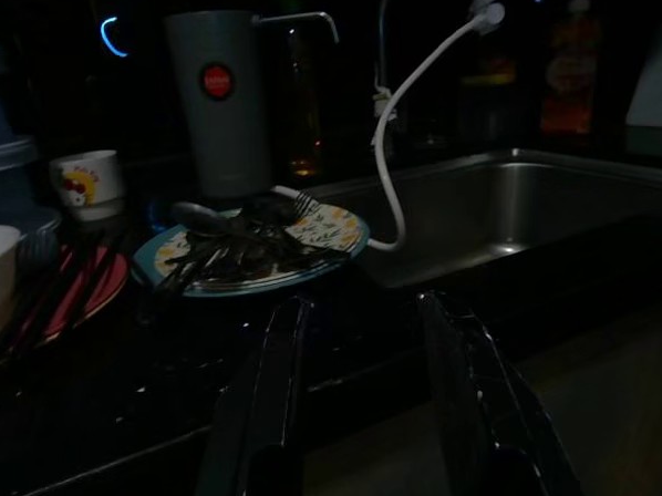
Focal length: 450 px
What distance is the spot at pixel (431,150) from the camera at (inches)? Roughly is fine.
Roughly 33 inches
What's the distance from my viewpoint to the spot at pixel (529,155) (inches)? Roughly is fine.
Roughly 33 inches
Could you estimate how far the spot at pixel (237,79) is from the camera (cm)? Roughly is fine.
Roughly 57 centimeters
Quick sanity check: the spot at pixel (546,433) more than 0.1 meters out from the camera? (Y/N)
N
